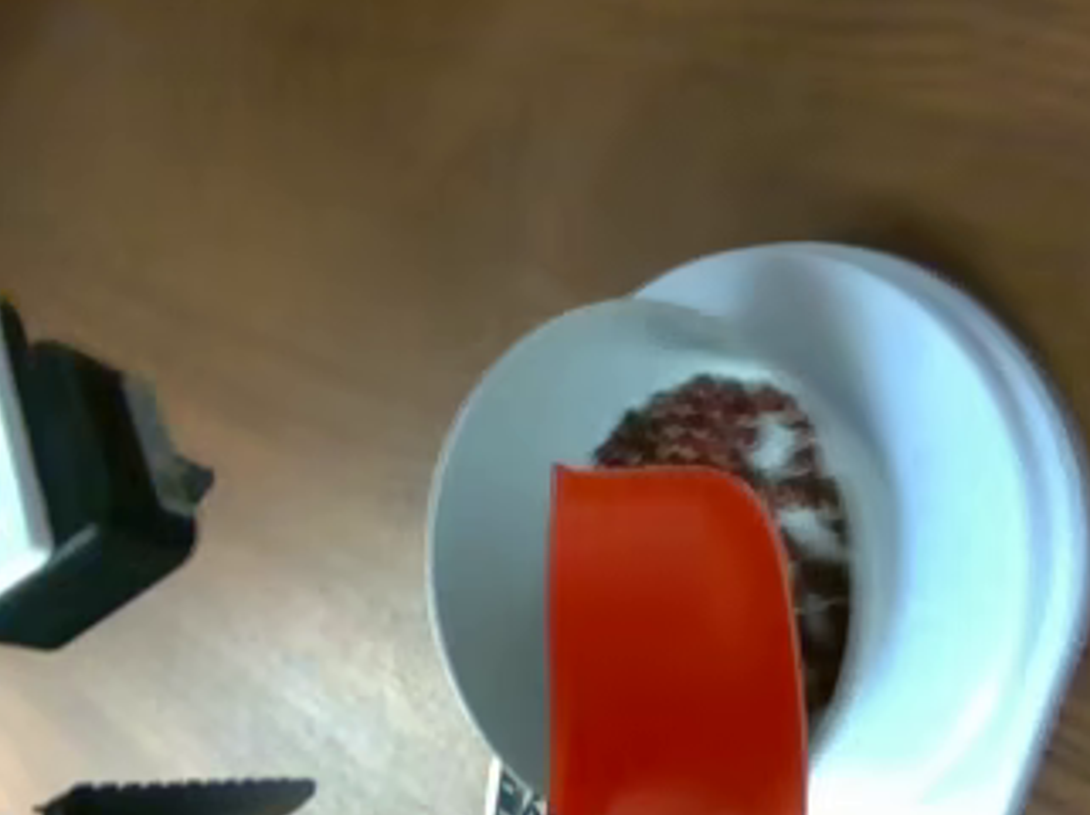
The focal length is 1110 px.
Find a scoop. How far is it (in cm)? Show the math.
Position in the image: (670, 606)
Edge pixels: (552, 691), (800, 685)
Size in pixels = √((800 − 552)² + (691 − 685)²) = 248 px
Actual size ≈ 3.0 cm
Distance from the camera = focal length × actual size ÷ size in pixels = 1110 × 3.0 ÷ 248 = 13.4 cm
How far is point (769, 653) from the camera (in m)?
0.132
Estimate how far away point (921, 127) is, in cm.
28.4
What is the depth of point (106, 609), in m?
0.194
